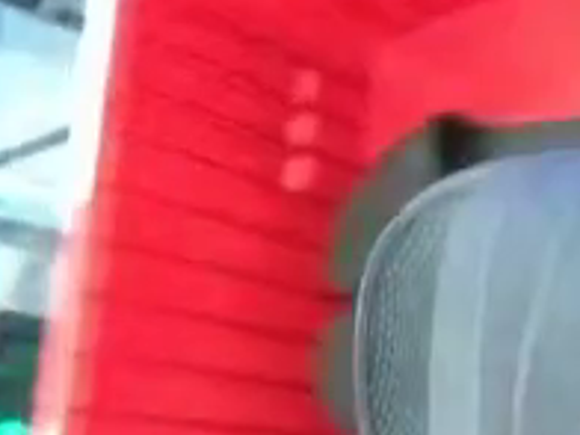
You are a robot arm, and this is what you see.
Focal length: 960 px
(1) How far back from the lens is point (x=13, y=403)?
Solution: Depth: 2896 millimeters.
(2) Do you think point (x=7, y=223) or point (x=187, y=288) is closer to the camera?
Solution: Point (x=187, y=288) is nearer.
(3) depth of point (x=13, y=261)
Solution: Close to 3339 millimeters.
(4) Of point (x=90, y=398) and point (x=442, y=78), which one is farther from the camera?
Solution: Point (x=442, y=78), it's more distant.
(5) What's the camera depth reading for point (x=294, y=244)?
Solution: The depth is 646 millimeters.
